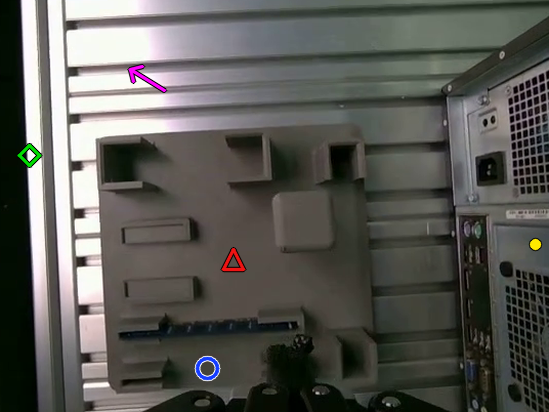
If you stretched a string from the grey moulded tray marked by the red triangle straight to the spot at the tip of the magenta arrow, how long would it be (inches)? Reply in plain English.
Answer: Straight-line distance, the grey moulded tray marked by the red triangle to the spot at the tip of the magenta arrow: 7.1 inches.
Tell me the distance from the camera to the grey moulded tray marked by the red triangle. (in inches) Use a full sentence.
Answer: In camera coordinates, the grey moulded tray marked by the red triangle has a depth of 12.9 inches.
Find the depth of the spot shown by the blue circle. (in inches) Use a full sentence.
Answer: The spot shown by the blue circle has a depth from the camera of 12.8 inches.
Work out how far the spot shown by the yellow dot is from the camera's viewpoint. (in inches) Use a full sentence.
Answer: The distance from the camera to the spot shown by the yellow dot comes out to 9.6 inches.
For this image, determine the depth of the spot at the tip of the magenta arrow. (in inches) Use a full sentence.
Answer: Seen from the camera, the spot at the tip of the magenta arrow lies at a depth of 13.2 inches.
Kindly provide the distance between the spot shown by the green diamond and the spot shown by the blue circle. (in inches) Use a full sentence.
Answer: Measured in 3D, the distance from the spot shown by the green diamond to the spot shown by the blue circle is 9.0 inches.
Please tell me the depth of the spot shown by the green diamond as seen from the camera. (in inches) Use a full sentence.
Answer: The spot shown by the green diamond has a depth from the camera of 12.9 inches.
